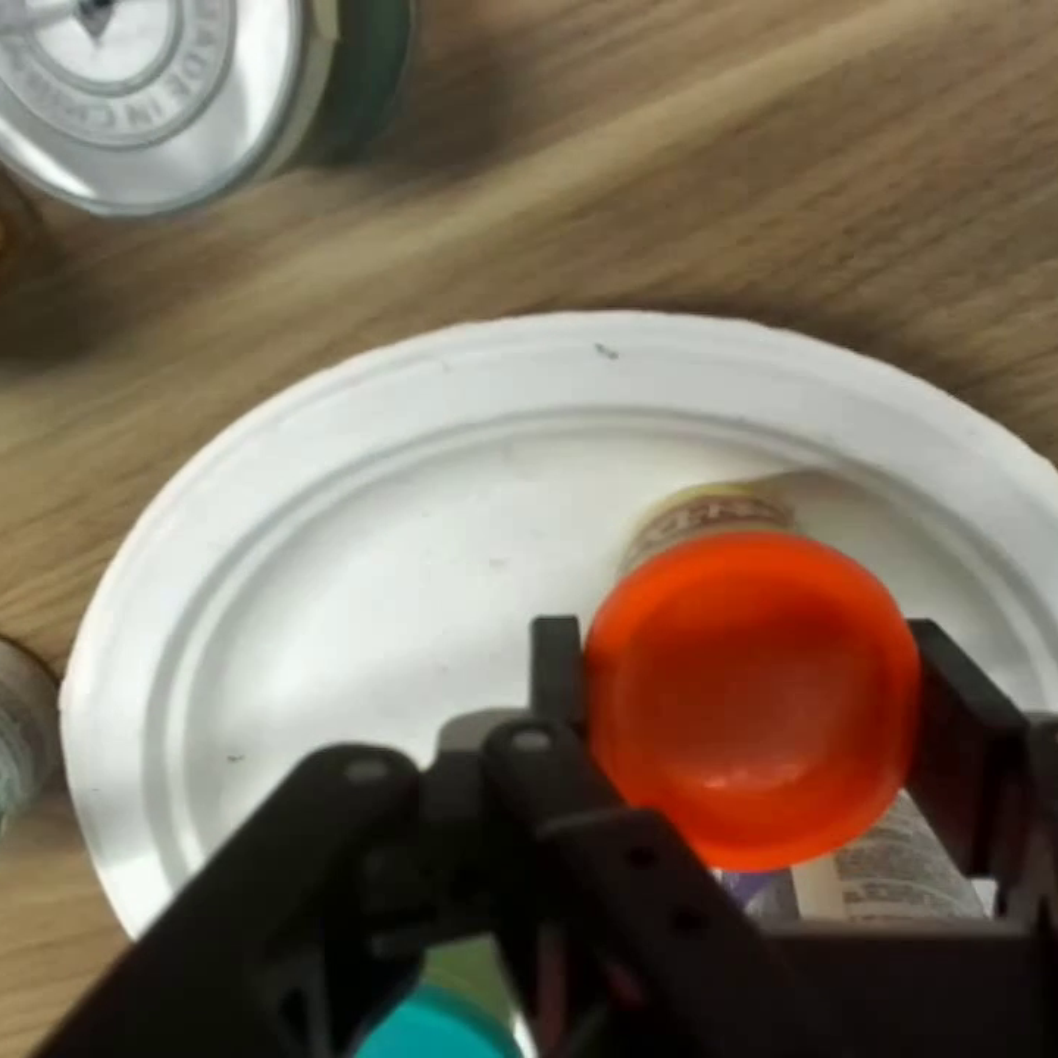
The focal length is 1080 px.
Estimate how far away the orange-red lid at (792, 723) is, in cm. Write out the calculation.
Actual size ≈ 5.2 cm
Edge pixels: (620, 574), (889, 807)
Apparent size = √((889 - 620)² + (807 - 574)²) = 356 px
Depth = focal length · actual size / apparent size = 1080 · 5.2 / 356 = 15.8 cm
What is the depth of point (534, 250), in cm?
18.7
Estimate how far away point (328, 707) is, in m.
0.230
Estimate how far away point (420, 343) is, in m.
0.174
